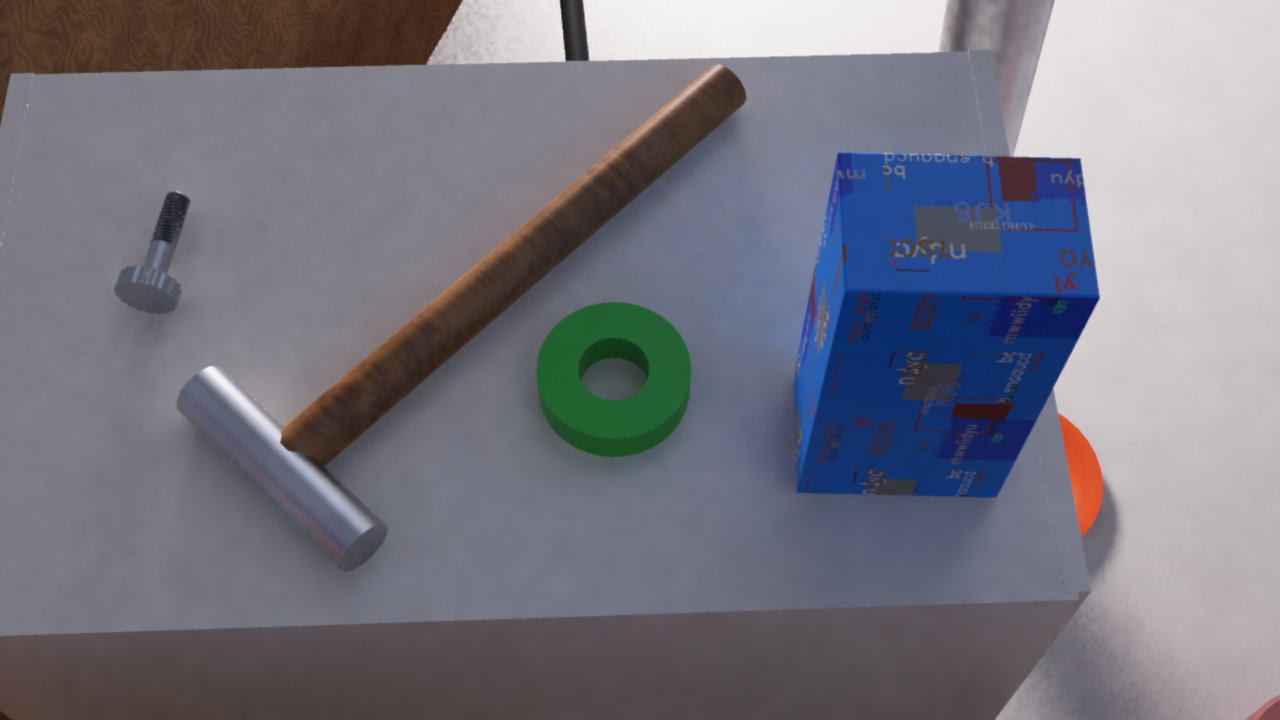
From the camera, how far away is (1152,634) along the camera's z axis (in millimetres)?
1270

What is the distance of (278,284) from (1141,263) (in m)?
0.950

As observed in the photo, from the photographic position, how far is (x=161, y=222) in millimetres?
735

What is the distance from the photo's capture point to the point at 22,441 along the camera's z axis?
0.700m

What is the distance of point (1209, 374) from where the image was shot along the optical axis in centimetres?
138.7

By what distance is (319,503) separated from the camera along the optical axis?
65.8cm

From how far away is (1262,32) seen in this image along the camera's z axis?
157.7 cm

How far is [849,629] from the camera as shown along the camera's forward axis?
0.691 m

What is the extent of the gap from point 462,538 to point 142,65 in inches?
28.44

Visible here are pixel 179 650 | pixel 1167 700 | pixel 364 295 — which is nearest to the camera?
pixel 179 650

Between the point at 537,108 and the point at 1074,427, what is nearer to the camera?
the point at 537,108

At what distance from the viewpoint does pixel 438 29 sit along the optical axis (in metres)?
1.840

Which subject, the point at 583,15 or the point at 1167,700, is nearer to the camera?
the point at 1167,700

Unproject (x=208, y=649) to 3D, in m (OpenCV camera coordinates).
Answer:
(-0.190, 0.127, 0.682)

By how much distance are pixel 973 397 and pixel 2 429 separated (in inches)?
16.93

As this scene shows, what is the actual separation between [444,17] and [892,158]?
1.362 metres

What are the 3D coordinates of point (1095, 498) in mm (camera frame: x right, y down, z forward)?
(385, 117, 1312)
